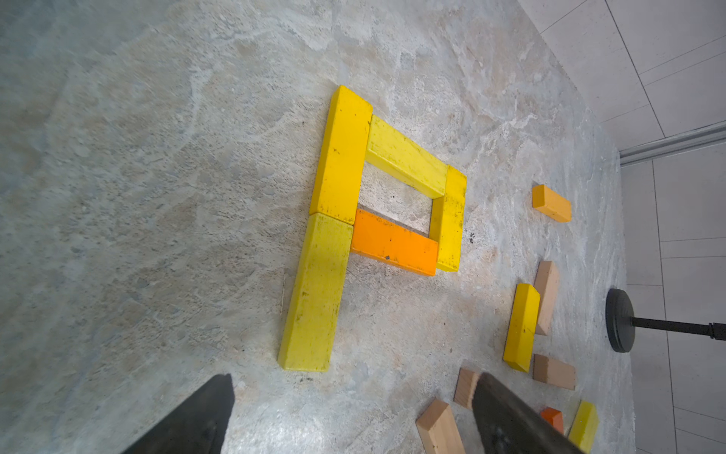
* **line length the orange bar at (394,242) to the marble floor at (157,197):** 14.4 cm.
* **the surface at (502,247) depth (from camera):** 29.4 cm.
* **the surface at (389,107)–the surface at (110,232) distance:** 20.2 cm.
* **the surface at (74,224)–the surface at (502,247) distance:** 34.8 cm.
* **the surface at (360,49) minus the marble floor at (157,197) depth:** 8.0 cm.
